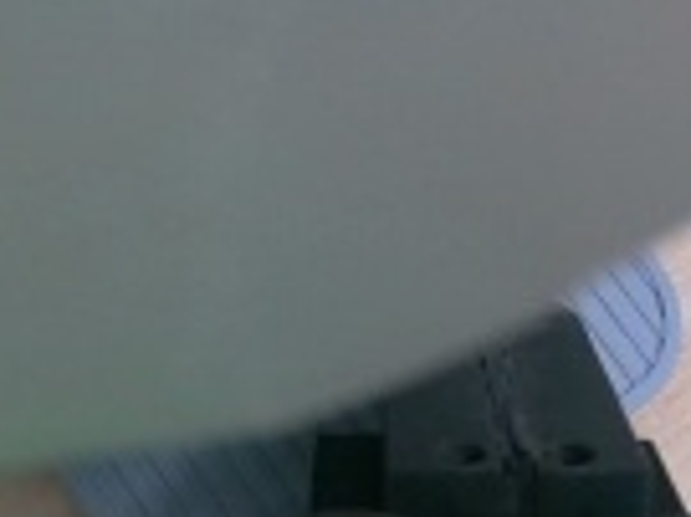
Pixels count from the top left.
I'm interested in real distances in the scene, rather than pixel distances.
How far is the point at (683, 432) away from the point at (647, 483)?
About 58 millimeters

Camera distance of the point at (642, 278)?
About 147 millimeters

If you measured from the camera, would the point at (504, 371) or the point at (683, 432) be closer?
The point at (504, 371)

Report the depth value at the point at (540, 447).
About 84 millimeters

